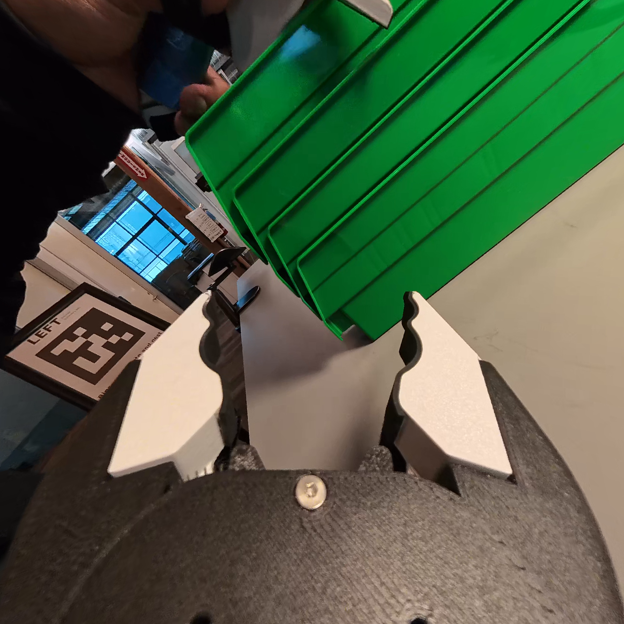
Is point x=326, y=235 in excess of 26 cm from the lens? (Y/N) N.
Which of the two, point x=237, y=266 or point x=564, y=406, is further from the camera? I'd go with point x=237, y=266.
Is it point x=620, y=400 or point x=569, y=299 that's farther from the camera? That would be point x=569, y=299.
